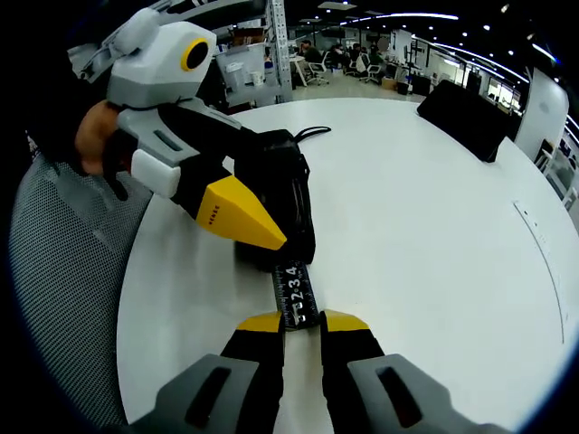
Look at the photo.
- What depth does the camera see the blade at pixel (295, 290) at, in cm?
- Roughly 12.1 cm from the viewpoint.
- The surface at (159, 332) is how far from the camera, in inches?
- Maybe 4.6 in.
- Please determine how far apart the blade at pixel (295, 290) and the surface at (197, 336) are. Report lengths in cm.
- It's about 8.9 cm.
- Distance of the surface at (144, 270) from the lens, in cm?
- Roughly 15.7 cm.
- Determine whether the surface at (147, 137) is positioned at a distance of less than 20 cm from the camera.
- Yes.
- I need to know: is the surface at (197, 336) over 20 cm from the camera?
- No.
